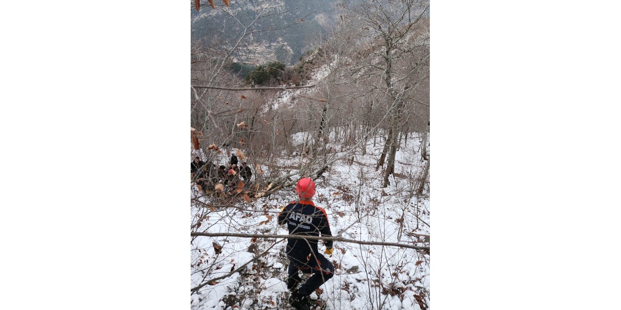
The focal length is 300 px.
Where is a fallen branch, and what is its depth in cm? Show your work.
Location: (311, 237)
Edge pixels: (190, 234), (428, 247)
Apparent size = sqrt((428 - 190)^2 + (247 - 234)^2) = 238 px
Real size ≈ 198.4 cm
Distance = focal length * real size / apparent size = 300 * 198.4 / 238 = 250.1 cm
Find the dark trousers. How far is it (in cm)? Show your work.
Location: (312, 268)
Edge pixels: (287, 276), (334, 268)
Apparent size = sqrt((334 - 287)^2 + (276 - 268)^2) = 48 px
Real size ≈ 56.4 cm
Distance = focal length * real size / apparent size = 300 * 56.4 / 48 = 352.5 cm
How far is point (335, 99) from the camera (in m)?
3.70
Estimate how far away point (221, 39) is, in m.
3.17
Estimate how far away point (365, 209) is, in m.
3.65
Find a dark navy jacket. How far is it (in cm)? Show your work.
Location: (305, 226)
Edge pixels: (300, 201), (305, 260)
Apparent size = sqrt((305 - 300)^2 + (260 - 201)^2) = 59 px
Real size ≈ 68.0 cm
Distance = focal length * real size / apparent size = 300 * 68.0 / 59 = 345.8 cm
